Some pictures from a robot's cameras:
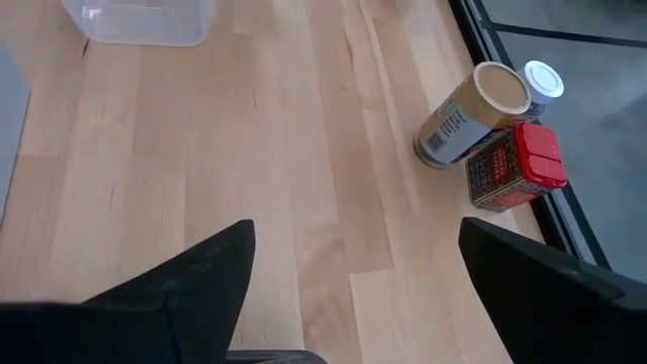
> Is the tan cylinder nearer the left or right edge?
right
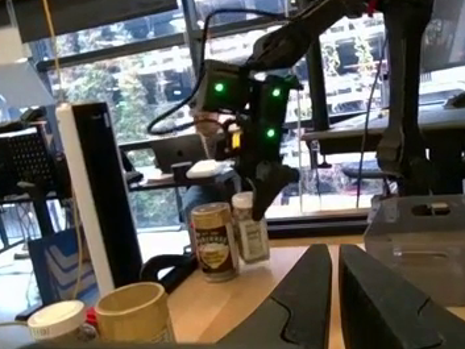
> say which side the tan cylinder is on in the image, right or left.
left
